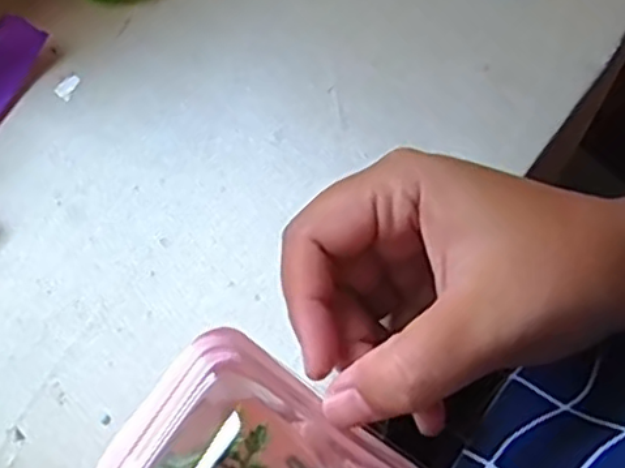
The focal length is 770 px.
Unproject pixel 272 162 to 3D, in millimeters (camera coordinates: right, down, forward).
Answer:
(-17, -30, 317)

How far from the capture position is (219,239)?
0.312 metres

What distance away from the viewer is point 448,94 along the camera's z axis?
0.318m

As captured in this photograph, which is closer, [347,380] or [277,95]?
[347,380]

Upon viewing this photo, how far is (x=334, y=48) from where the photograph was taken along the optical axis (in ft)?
1.059

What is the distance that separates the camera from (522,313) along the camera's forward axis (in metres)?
0.221

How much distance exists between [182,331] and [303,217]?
0.279 ft

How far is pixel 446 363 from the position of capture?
213 millimetres

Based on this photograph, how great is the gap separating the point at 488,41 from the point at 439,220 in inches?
4.73

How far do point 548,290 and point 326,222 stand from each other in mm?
69

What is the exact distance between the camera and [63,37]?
33.4cm

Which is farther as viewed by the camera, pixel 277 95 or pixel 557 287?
pixel 277 95

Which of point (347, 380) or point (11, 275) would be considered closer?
point (347, 380)

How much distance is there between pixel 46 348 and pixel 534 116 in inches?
8.49

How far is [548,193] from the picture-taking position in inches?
9.82

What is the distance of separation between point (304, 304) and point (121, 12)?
17.0cm

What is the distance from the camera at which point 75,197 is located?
0.318 meters

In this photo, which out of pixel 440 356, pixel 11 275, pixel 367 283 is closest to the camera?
pixel 440 356

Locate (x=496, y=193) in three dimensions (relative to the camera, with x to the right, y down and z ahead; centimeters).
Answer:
(5.8, -1.3, 24.5)

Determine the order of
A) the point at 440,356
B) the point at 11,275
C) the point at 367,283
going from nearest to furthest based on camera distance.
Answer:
1. the point at 440,356
2. the point at 367,283
3. the point at 11,275

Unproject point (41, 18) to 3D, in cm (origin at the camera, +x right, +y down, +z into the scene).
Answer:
(-12.3, -9.8, 33.8)

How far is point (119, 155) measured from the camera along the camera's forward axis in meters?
0.321

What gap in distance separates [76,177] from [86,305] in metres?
0.053
